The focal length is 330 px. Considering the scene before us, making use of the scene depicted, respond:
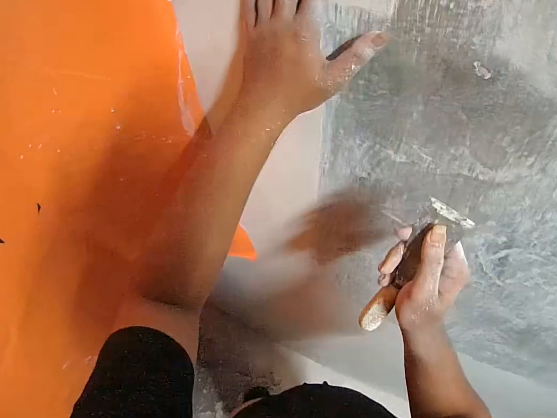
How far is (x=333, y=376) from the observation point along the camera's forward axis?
1495mm

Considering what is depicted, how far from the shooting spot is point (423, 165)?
32.2 centimetres

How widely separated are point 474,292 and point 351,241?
21.3cm

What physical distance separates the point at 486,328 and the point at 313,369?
1219 mm

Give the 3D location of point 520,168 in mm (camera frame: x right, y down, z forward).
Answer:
(225, -44, 249)

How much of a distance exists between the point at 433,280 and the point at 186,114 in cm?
38.4

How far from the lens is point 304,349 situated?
142.9cm

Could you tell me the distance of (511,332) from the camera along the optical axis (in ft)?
1.46

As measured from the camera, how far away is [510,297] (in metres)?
0.39

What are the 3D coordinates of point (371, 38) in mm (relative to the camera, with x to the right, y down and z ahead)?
(71, -142, 238)

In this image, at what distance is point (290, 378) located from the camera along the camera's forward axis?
153.0 cm

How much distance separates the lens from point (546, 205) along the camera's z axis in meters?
0.25

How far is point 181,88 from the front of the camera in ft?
1.37

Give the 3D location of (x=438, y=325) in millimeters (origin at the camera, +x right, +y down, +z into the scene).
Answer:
(154, 113, 279)

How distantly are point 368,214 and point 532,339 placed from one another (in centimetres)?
38.5

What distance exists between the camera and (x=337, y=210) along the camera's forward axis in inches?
18.58

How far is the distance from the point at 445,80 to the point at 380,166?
13.7 centimetres
